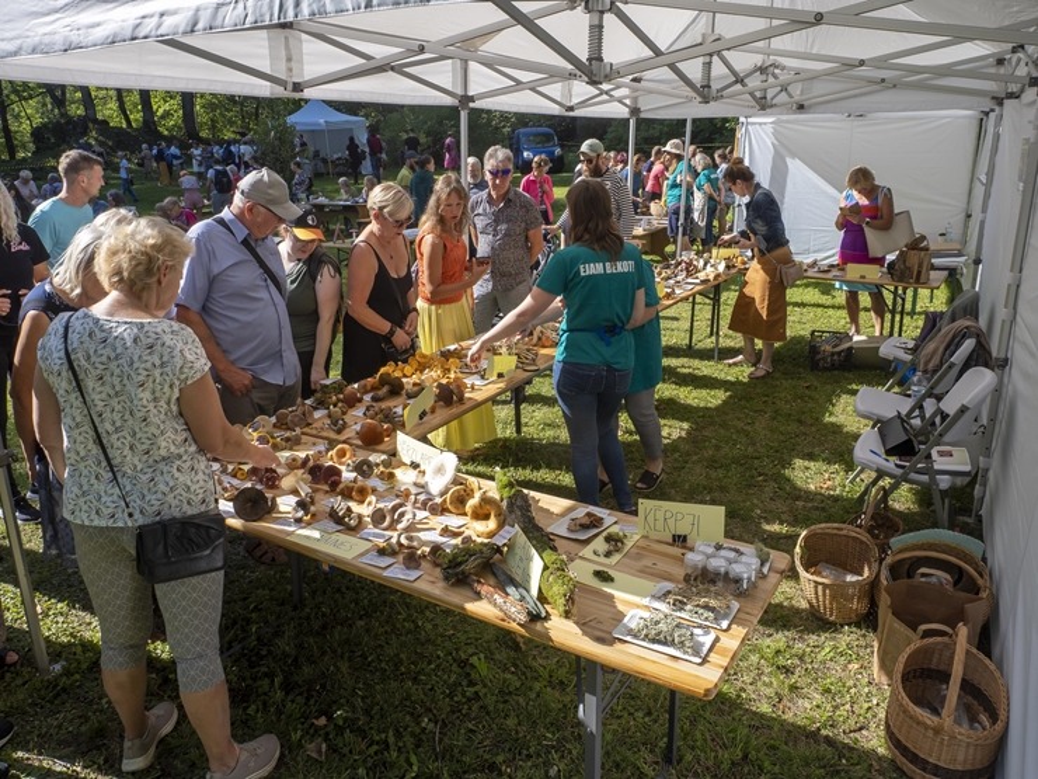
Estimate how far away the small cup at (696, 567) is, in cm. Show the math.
Edges: (692, 551), (692, 583)
True size ≈ 9.3 cm
Size in the image = 583 - 551 = 32 px
Focal length ≈ 760 px
Distance from the camera = focal length · true size / size in the image = 760 · 9.3 / 32 = 220.9 cm
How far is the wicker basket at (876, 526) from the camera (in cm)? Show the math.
Edges: (882, 485), (881, 559)
True size ≈ 37.0 cm
Size in the image = √((882 - 881)² + (559 - 485)²) = 74 px
Distance from the camera = focal length · true size / size in the image = 760 · 37.0 / 74 = 380.0 cm
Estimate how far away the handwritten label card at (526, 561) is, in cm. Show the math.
Edges: (516, 526), (537, 597)
True size ≈ 21.0 cm
Size in the image = √((537 - 516)² + (597 - 526)²) = 74 px
Distance from the camera = focal length · true size / size in the image = 760 · 21.0 / 74 = 215.7 cm
